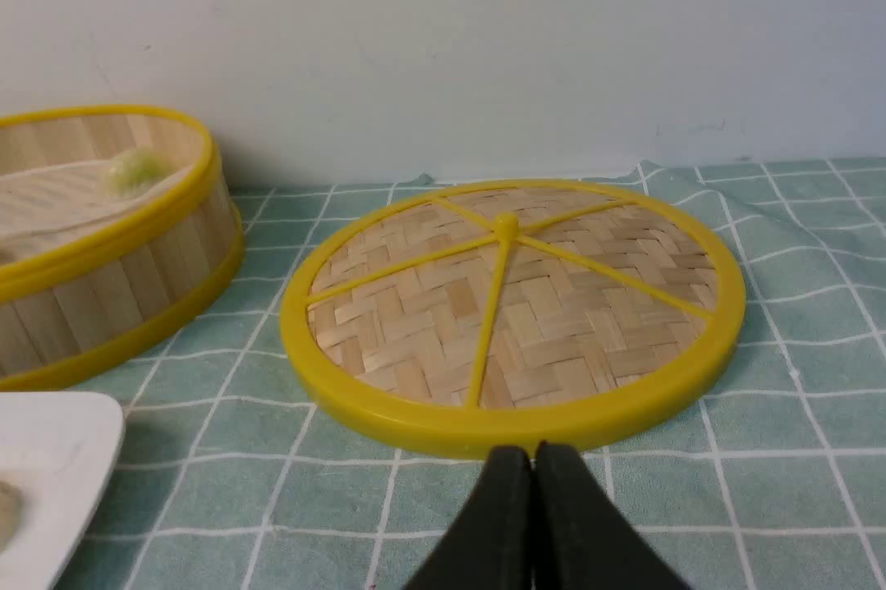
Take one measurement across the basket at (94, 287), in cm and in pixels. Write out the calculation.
Physical size ≈ 14.7 cm
Edges: (2, 248), (242, 248)
Apparent size = 242 - 2 = 240 px
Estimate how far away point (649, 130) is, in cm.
55.8
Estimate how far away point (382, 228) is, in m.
0.477
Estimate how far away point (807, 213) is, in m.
0.496
